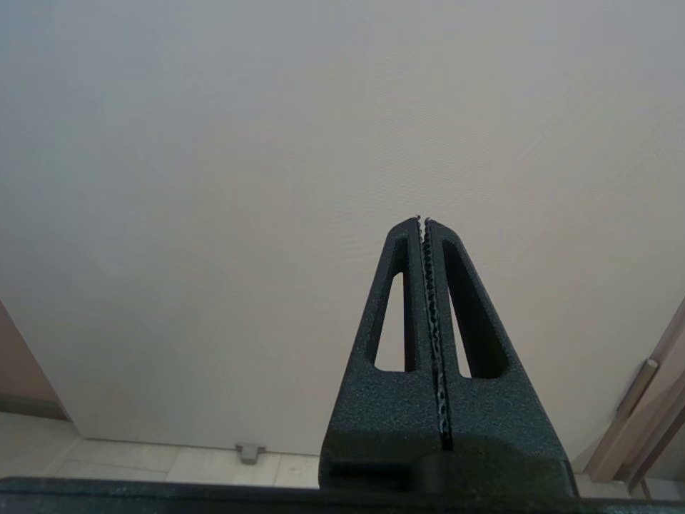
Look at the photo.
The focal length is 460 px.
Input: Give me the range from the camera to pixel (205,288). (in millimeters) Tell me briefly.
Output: From the lens, pixel (205,288) is about 571 mm away.
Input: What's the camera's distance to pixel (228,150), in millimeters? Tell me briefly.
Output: Pixel (228,150) lies at roughly 452 mm from the camera.
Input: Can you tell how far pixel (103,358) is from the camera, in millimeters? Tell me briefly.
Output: The photo places pixel (103,358) at a depth of 687 mm.
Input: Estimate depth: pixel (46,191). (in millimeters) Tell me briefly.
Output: The distance between the lens and pixel (46,191) is 512 mm.
